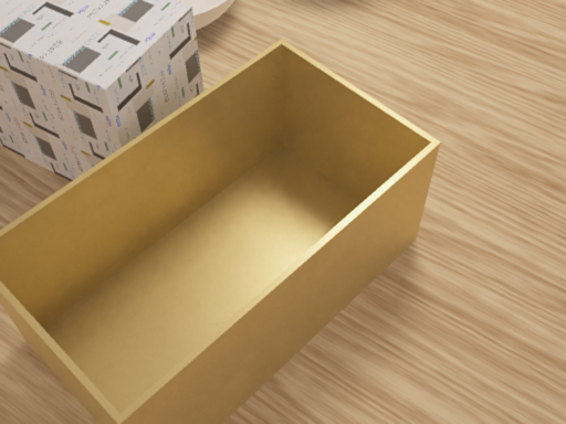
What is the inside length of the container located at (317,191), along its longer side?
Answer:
0.248 m
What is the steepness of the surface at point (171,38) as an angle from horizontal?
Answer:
90 deg
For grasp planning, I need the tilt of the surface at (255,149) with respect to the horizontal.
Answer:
90 deg
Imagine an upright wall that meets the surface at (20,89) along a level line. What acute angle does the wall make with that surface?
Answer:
0 deg
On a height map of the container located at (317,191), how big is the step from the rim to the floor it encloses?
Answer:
0.108 m
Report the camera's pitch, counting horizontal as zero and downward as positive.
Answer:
54 deg
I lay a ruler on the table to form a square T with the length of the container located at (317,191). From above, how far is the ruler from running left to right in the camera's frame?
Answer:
46 deg
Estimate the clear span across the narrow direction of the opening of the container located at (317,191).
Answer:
0.134 m
